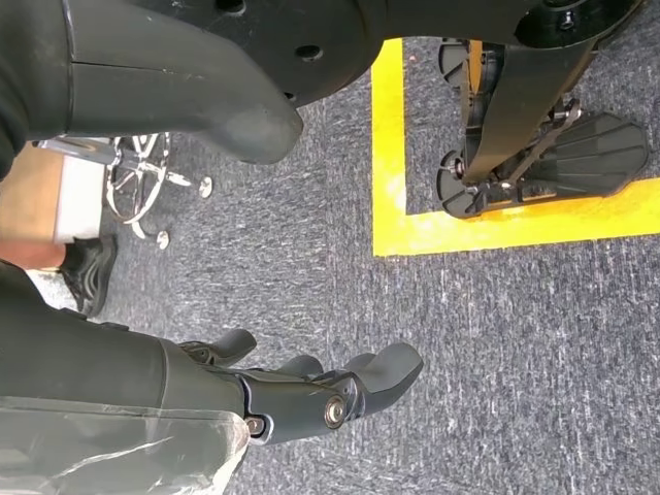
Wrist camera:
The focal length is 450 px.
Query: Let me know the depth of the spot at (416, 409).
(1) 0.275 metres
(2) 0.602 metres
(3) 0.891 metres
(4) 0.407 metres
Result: (2)
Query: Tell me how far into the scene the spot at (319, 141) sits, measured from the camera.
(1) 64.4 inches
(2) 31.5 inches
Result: (2)
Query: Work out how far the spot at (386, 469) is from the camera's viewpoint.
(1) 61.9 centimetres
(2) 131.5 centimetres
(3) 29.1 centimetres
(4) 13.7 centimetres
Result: (1)
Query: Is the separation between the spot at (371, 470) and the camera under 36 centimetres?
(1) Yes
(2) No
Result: (2)
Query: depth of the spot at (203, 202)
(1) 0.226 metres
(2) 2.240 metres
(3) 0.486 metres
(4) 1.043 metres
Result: (4)
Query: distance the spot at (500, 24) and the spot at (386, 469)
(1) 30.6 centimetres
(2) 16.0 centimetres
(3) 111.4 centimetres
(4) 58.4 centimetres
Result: (4)
